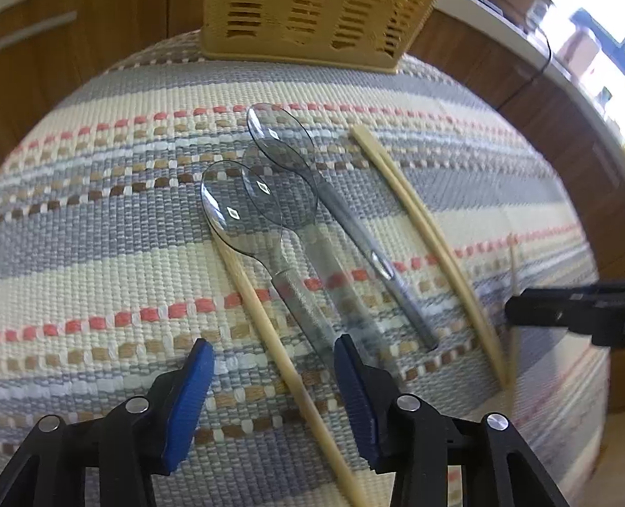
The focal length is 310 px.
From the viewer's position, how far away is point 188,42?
0.673 ft

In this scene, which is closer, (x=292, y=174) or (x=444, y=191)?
(x=292, y=174)

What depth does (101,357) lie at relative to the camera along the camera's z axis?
105 mm

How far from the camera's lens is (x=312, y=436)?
11.8 centimetres

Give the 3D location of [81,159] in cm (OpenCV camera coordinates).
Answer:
(-13.1, -5.7, 13.8)

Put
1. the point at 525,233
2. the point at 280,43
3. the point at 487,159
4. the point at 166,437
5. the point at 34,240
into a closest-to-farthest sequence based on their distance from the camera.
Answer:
1. the point at 166,437
2. the point at 34,240
3. the point at 280,43
4. the point at 525,233
5. the point at 487,159

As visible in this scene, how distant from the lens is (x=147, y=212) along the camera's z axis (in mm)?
138

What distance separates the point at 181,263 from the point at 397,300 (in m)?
0.11

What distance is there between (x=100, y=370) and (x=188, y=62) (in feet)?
0.72

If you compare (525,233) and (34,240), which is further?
(525,233)

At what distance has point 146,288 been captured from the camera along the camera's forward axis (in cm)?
12.3

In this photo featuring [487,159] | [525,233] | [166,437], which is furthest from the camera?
[487,159]

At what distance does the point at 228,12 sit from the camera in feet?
0.55

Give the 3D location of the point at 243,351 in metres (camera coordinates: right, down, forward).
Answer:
(-0.029, 0.042, 0.126)

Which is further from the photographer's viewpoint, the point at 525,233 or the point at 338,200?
the point at 525,233

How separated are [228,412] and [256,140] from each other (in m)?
0.14

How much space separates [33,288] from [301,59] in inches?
9.72

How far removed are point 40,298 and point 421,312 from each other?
19.4cm

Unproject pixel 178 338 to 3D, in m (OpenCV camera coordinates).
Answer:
(-0.056, 0.036, 0.119)

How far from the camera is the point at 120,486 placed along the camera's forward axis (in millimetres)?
38

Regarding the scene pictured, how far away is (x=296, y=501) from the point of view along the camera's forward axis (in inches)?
4.06

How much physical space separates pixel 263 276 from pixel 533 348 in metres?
0.20

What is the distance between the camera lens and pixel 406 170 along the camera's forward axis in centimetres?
20.2
